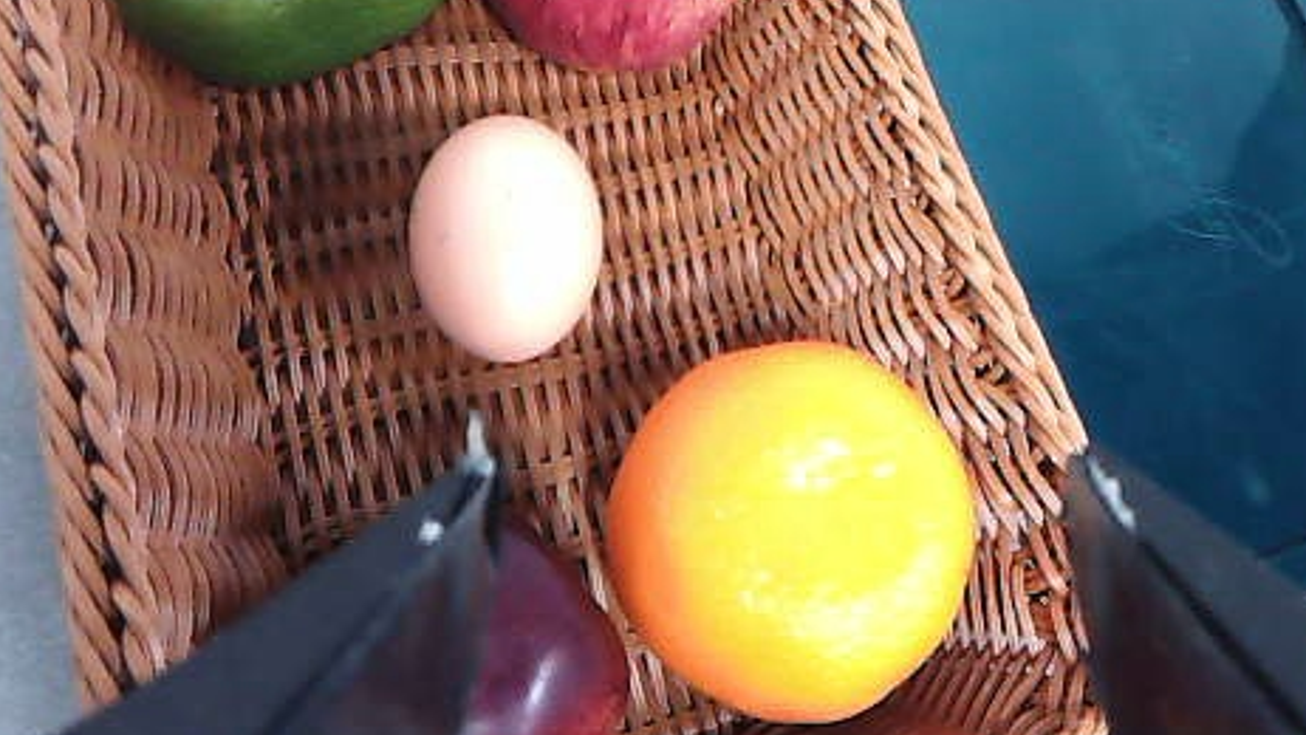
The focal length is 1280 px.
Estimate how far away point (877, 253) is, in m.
0.317
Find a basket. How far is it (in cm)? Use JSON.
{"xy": [125, 301], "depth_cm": 25.0}
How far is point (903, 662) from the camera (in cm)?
25.6
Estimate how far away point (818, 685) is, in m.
0.251
